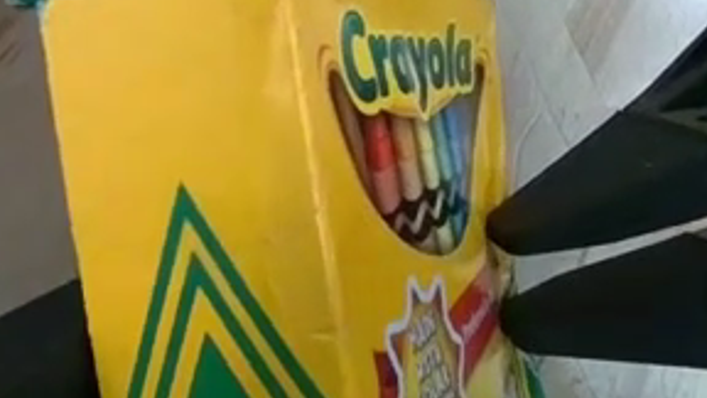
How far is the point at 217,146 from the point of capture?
0.067 m

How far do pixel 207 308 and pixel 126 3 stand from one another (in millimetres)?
27

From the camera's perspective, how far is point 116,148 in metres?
0.068

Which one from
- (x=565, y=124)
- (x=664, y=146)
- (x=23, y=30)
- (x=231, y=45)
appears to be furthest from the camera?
(x=565, y=124)

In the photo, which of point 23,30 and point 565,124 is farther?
point 565,124

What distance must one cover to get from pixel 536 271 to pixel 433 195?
7.0 centimetres

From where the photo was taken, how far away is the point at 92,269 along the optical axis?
70 mm

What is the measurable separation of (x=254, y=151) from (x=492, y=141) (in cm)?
6.9

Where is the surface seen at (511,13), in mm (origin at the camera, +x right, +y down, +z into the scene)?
(33, -38, 161)

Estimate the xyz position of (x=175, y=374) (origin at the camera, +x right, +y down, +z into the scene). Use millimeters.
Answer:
(-15, 15, 71)

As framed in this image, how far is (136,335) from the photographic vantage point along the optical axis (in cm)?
7.0

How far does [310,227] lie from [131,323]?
0.058 ft

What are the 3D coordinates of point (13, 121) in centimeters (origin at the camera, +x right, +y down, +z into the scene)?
(-3.9, -0.9, 9.1)

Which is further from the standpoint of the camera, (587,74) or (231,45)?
(587,74)

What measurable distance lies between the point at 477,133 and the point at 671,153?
0.029m

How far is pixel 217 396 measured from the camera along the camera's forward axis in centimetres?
7.1

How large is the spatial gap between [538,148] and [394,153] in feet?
0.290

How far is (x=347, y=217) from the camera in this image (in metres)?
0.073

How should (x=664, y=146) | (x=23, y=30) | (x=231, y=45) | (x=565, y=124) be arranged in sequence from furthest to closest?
(x=565, y=124)
(x=664, y=146)
(x=23, y=30)
(x=231, y=45)

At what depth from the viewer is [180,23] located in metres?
0.066

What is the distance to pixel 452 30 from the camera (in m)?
0.108

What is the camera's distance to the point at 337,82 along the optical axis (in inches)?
2.86

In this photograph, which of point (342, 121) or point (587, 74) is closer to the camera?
point (342, 121)
